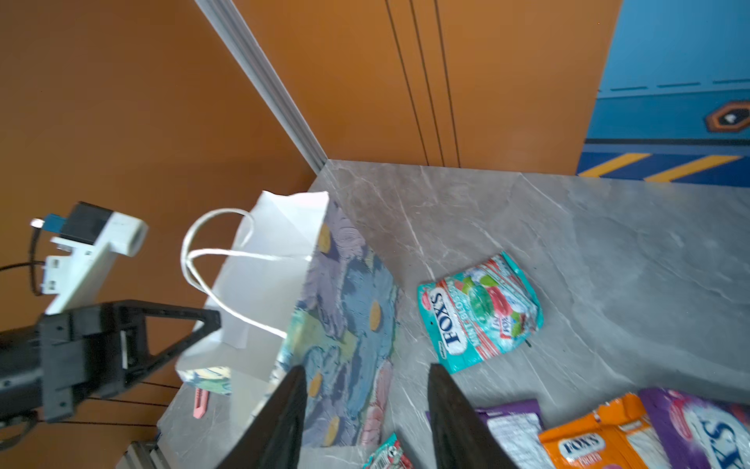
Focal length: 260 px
Input: Splitting the image with a vertical line between the orange plastic packet at (610, 438) and the teal packet at (480, 310), is the teal packet at (480, 310) in the left or right part?
Output: left
Input: Using top-left origin pixel coordinates, which of the teal packet at (480, 310) or the orange plastic packet at (610, 438) has the maximum vertical coordinate?
Output: the orange plastic packet
Input: Looking from the bottom of the picture upward, is the teal packet at (480, 310) seen earlier than the orange plastic packet at (610, 438)?
Output: no
Input: If the image were rotated a full 360 degrees, which side would the orange plastic packet at (610, 438) be on, right or left?
Output: right
